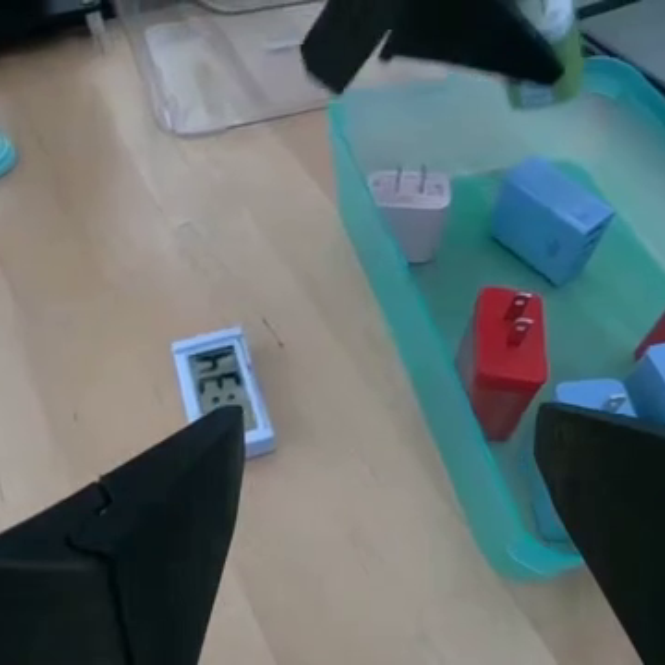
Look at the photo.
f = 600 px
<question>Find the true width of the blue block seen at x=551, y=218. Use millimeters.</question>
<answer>59 mm</answer>
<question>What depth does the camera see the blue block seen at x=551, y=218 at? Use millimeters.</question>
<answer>309 mm</answer>
